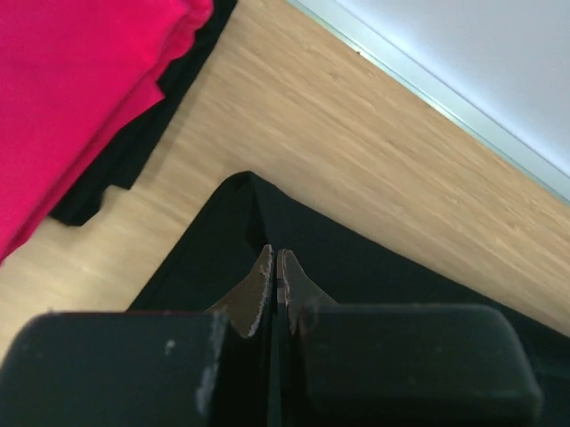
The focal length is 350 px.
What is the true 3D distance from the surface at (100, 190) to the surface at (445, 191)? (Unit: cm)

Around 30.1cm, point to point.

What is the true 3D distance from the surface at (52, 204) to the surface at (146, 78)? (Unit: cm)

Around 10.4cm, point to point.

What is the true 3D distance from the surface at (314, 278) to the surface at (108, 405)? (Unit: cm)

Around 28.7cm, point to point.

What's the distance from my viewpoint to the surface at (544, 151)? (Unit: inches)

14.3in from the camera.

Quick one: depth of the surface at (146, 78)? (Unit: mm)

About 239mm.

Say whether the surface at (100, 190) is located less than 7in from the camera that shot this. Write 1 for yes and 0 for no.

0

